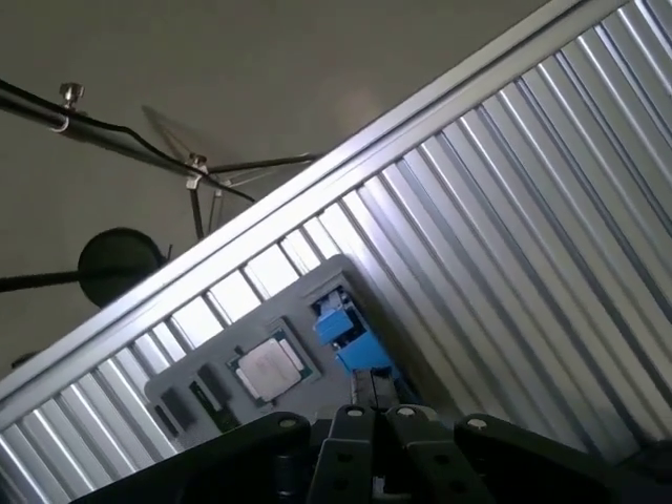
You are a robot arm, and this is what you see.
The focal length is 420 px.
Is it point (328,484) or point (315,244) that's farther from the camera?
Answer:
point (315,244)
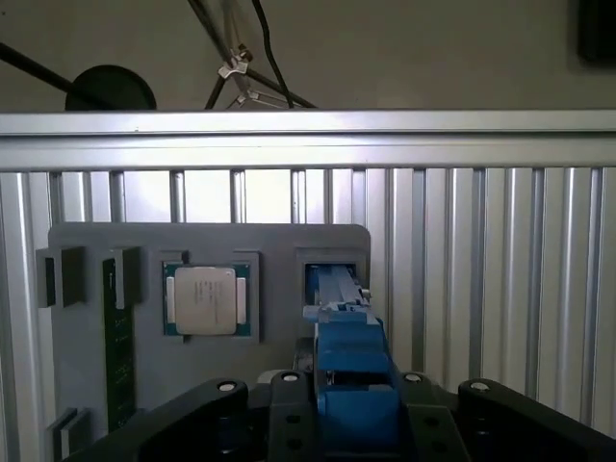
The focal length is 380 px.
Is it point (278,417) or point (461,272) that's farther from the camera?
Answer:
point (461,272)
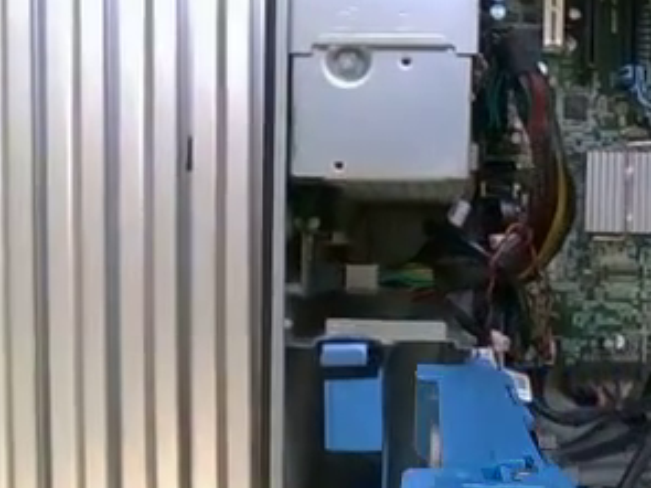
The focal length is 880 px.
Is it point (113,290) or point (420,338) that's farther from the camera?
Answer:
point (113,290)
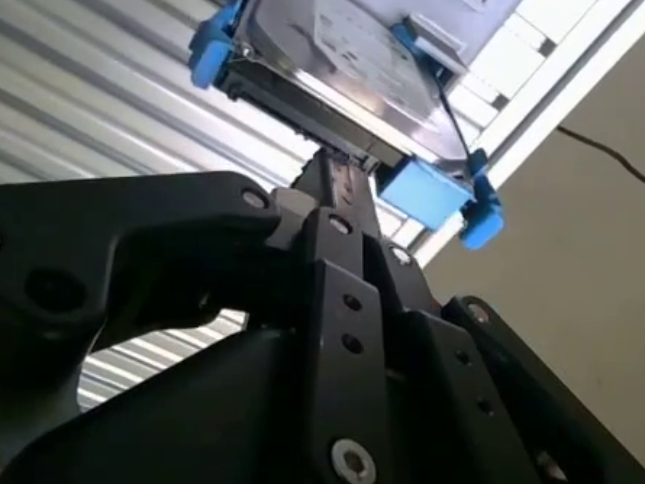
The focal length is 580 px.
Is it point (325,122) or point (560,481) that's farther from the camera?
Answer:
point (325,122)
